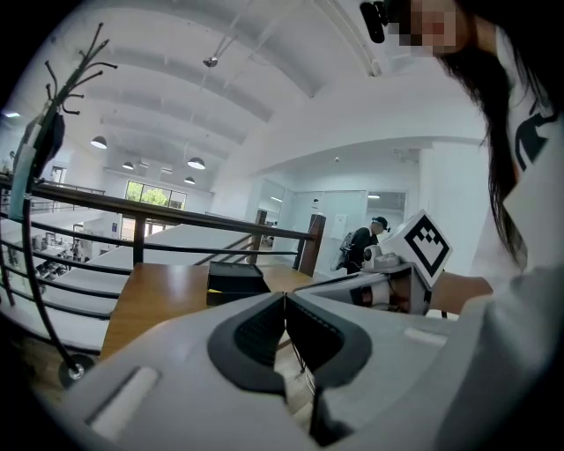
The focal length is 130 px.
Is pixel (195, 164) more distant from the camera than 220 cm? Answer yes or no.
yes
